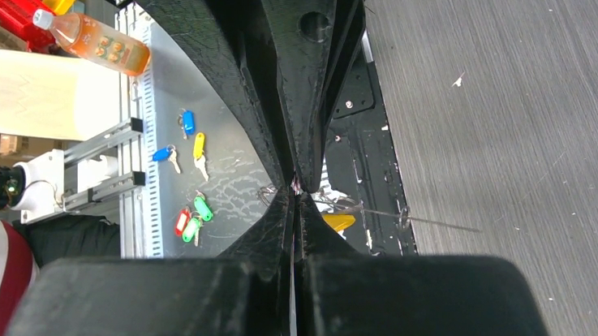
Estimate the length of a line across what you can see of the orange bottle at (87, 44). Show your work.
True span ≈ 7.3 cm
Edges: (82, 57), (98, 22)
Span in the image = sqrt((98 - 82)^2 + (57 - 22)^2) = 38 px
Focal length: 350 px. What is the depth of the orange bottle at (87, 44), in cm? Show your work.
Distance from the camera = focal length * true span / span in the image = 350 * 7.3 / 38 = 67.2 cm
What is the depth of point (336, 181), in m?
0.51
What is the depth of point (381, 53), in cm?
50.7
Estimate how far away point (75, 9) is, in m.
2.34
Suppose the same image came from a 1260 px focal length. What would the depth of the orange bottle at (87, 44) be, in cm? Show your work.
Distance from the camera = focal length * true span / span in the image = 1260 * 7.3 / 38 = 242.1 cm
